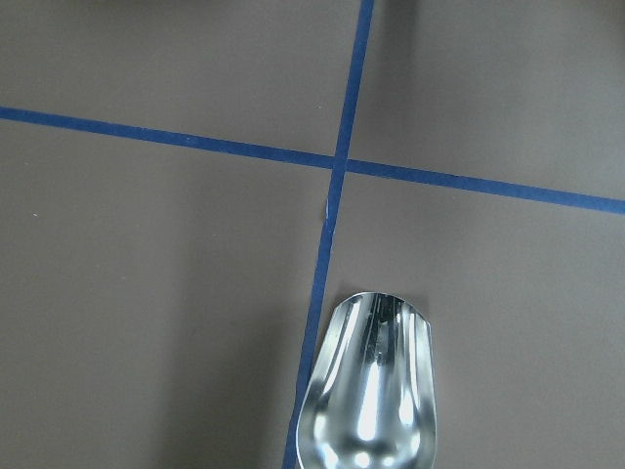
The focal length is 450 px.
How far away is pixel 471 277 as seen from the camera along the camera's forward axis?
34.6 cm

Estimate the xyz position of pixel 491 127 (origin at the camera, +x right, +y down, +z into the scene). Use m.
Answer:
(0.135, -0.080, 0.343)

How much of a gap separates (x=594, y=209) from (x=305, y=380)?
25.6 cm

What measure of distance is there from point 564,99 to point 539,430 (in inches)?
9.90

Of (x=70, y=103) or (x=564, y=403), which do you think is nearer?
(x=564, y=403)

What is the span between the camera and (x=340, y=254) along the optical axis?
1.159ft

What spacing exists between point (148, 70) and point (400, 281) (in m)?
0.262

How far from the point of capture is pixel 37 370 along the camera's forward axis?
37.3 centimetres

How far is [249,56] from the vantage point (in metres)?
0.358

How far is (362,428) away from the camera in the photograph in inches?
12.78

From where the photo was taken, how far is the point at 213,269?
361mm

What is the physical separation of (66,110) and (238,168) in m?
0.151

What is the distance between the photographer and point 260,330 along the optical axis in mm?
359

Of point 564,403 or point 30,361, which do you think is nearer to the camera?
point 564,403

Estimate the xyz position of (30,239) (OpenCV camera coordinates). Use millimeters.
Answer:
(-234, 6, 373)

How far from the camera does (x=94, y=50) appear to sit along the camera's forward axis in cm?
36.8

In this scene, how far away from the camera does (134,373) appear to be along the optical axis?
367 mm

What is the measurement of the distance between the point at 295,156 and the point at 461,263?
0.153 metres

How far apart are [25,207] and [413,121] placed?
32.3 centimetres

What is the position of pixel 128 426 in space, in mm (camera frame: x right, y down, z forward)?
(-151, 158, 368)

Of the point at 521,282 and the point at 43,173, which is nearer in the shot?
the point at 521,282
